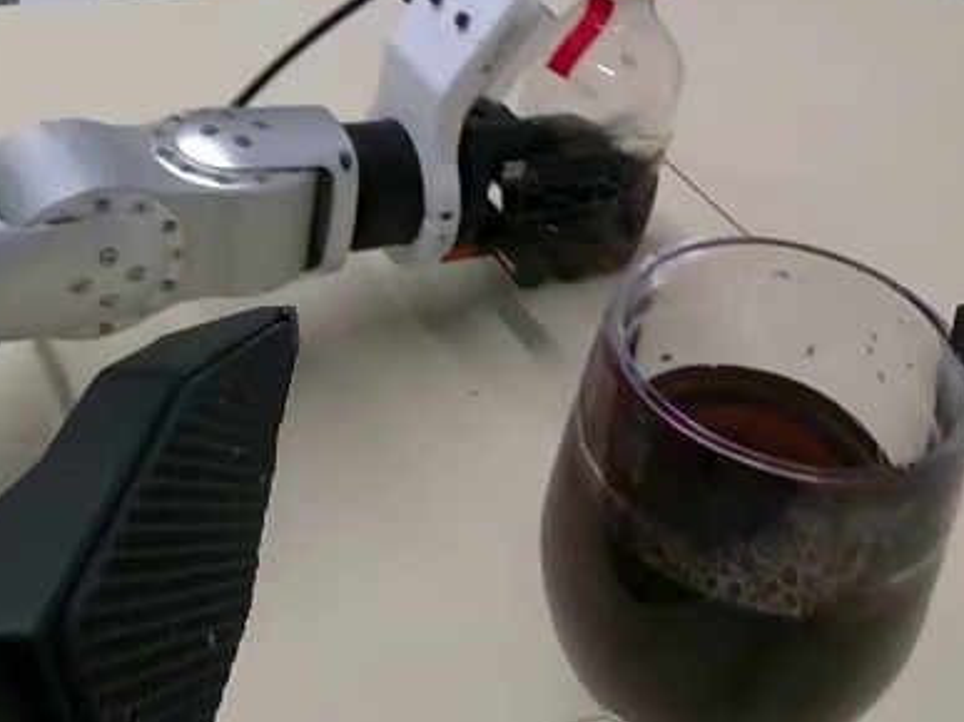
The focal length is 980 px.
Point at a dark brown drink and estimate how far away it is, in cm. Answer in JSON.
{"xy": [733, 603], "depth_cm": 14.8}
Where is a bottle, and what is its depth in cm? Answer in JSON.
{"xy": [601, 93], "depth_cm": 36.9}
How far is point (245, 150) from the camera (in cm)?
30.4
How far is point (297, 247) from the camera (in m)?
0.325
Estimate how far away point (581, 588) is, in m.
0.168
